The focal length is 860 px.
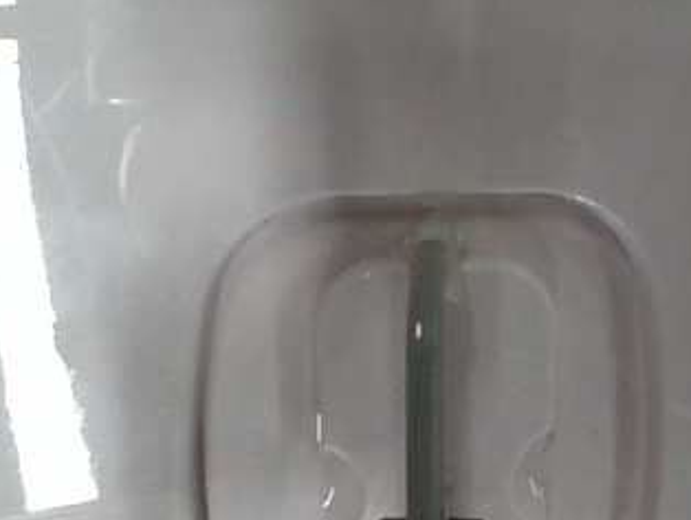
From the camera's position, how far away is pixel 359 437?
0.685 feet

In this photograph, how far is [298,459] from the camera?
0.697 feet

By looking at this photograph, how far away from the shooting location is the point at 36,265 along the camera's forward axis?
215 millimetres

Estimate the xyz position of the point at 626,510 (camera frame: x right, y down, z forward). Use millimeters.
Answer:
(76, 68, 225)

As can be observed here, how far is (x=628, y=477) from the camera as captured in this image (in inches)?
8.79

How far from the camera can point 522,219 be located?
215 mm

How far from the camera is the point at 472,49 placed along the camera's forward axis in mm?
209

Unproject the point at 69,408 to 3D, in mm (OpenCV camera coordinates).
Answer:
(-66, 36, 220)

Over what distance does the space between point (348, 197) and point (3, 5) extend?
0.290ft

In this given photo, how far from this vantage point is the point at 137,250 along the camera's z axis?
0.214 m

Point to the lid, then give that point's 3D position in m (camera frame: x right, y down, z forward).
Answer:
[652, 42], at (0.079, -0.056, 0.211)

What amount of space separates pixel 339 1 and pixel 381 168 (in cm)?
4.1

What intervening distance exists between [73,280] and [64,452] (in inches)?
1.68

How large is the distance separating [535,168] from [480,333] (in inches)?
1.75

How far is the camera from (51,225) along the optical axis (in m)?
0.213
